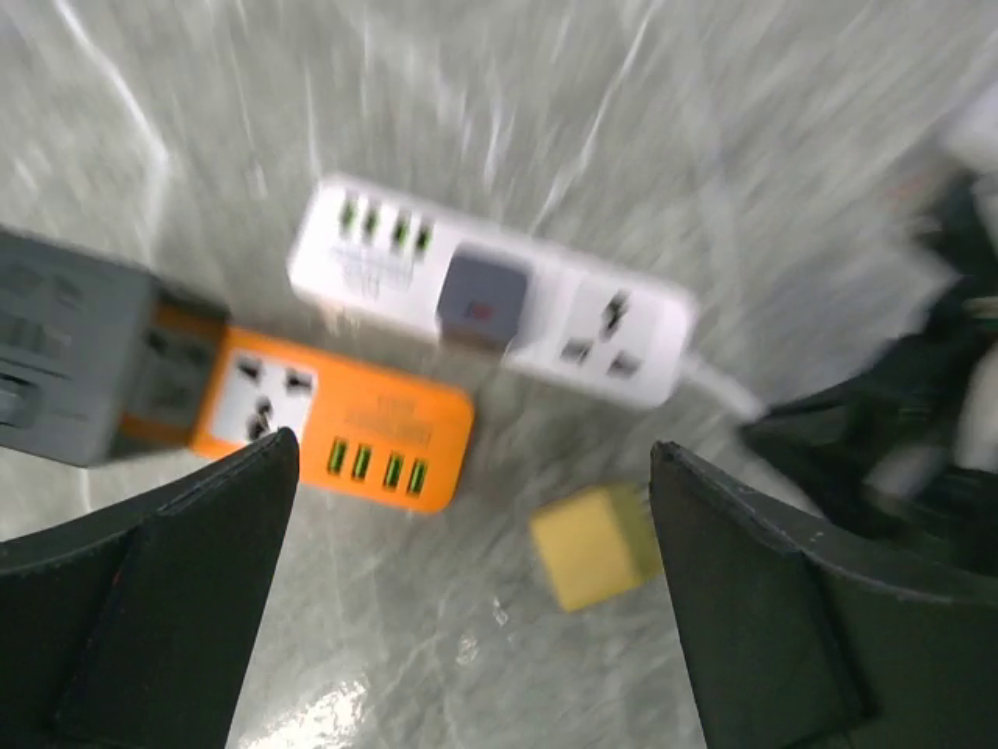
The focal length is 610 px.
(1) Using column numbers that increase to the right, is the column of the orange power strip @ (382, 433) the bigger number compared with the yellow plug?
Options: no | yes
Solution: no
(2) With a dark bar growing down from the image's top, would the yellow plug stay uncovered longer than the white power strip @ (604, 331)?
Options: yes | no
Solution: yes
(3) Which way should the wrist shift in the image, right or left, to go from hovering above the yellow plug to hovering above the orange power strip @ (382, 433)?
Options: left | right
Solution: left
